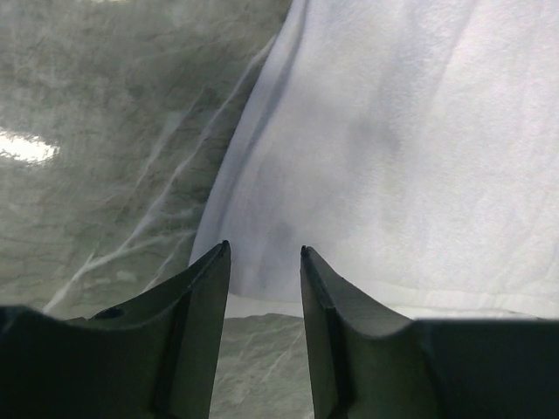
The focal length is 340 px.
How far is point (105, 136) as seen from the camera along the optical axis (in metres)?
0.128

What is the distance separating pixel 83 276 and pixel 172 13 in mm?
112

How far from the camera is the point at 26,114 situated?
0.116 metres

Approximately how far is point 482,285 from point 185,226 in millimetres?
234

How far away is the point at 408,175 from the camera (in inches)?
7.47

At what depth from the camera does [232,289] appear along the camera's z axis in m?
0.177

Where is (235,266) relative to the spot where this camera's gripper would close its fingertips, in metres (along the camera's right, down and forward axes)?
(-0.016, 0.010, 0.023)

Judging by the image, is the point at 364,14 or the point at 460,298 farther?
the point at 460,298

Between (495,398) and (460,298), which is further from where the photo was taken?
(460,298)

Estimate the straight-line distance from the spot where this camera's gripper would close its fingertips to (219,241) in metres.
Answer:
0.026

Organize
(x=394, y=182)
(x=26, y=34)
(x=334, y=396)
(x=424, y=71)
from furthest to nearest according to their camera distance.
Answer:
(x=394, y=182)
(x=424, y=71)
(x=26, y=34)
(x=334, y=396)

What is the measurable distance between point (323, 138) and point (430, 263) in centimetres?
12.5

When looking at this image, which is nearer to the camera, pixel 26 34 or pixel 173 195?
pixel 26 34

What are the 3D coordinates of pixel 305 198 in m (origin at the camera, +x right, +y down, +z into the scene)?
(0.013, -0.007, 0.172)

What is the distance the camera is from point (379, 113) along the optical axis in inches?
6.59

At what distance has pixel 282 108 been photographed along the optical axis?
148 millimetres

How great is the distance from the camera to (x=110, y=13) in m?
0.113

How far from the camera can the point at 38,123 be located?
0.388 ft

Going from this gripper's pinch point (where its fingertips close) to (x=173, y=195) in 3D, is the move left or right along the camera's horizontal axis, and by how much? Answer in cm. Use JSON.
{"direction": "left", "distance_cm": 3.9}

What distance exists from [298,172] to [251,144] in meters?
0.028

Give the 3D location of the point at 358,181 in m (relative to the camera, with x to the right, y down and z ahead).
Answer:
(0.042, -0.016, 0.179)

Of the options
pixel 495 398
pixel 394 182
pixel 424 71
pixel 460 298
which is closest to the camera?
pixel 495 398

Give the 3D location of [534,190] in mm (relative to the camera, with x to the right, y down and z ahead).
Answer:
(183, -15, 241)

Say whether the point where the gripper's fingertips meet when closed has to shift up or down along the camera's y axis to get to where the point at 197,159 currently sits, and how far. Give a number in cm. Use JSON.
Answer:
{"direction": "up", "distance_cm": 4.0}

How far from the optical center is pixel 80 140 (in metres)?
0.126

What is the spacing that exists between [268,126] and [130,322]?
10.5cm
